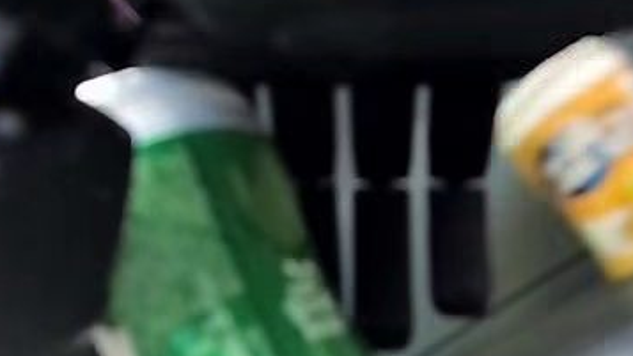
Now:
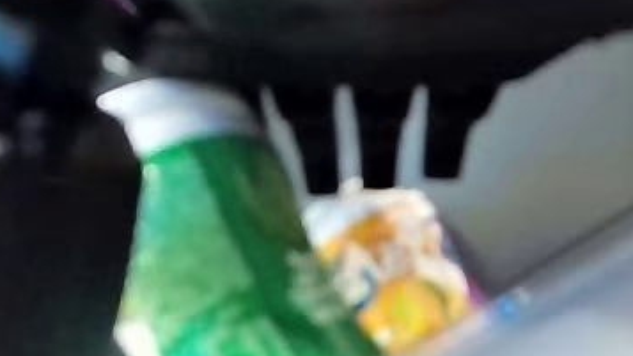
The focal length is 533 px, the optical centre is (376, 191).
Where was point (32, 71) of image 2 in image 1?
on the gripper
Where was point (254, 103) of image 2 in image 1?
on the gripper
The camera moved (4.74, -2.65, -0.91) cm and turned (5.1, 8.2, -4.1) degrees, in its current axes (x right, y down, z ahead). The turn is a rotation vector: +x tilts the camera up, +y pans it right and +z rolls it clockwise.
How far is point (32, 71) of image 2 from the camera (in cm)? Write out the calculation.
In image 1: it moves with the camera, so can't triangulate
Estimated depth ≈ 5.3 cm
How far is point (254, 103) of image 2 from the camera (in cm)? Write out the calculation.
In image 1: it moves with the camera, so can't triangulate
Estimated depth ≈ 9.3 cm
